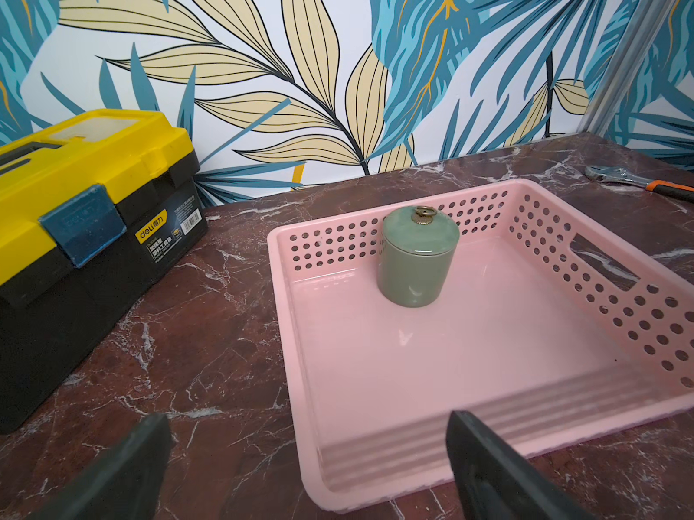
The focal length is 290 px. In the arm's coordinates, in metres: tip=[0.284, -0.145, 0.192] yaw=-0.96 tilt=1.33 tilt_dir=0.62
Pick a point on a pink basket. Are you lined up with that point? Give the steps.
Pink basket: at (564, 338)
Going straight down, the gripper lands at: (316, 505)
Gap right in the picture ~ 0.262 m
Gap up in the picture ~ 0.140 m
Picture right, in the arm's axes = (cos(yaw), sin(yaw)) = (cos(-0.96), sin(-0.96)) = (0.574, -0.819)
Picture up, in the arm's axes = (-sin(yaw), cos(yaw)) = (0.819, 0.574)
Move = gap right * picture right + gap up * picture up = 0.262 * (0.574, -0.819) + 0.140 * (0.819, 0.574) = (0.265, -0.134) m
Goal = tip + move = (0.284, -0.145) + (0.265, -0.134) = (0.549, -0.279) m
Length of the move = sqrt(0.265**2 + (-0.134)**2) = 0.297 m
Lined up (within 0.02 m)? 0.297 >= 0.02, so no
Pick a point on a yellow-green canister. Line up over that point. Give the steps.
Yellow-green canister: at (419, 241)
Going straight down, the gripper lands at: (316, 505)
Gap right in the picture ~ 0.112 m
Gap up in the picture ~ 0.198 m
Picture right, in the arm's axes = (cos(yaw), sin(yaw)) = (cos(-0.96), sin(-0.96)) = (0.574, -0.819)
Picture up, in the arm's axes = (-sin(yaw), cos(yaw)) = (0.819, 0.574)
Move = gap right * picture right + gap up * picture up = 0.112 * (0.574, -0.819) + 0.198 * (0.819, 0.574) = (0.226, 0.022) m
Goal = tip + move = (0.284, -0.145) + (0.226, 0.022) = (0.510, -0.123) m
Length of the move = sqrt(0.226**2 + 0.022**2) = 0.227 m
Lined up to begin with (within 0.02 m)? 0.227 >= 0.02, so no
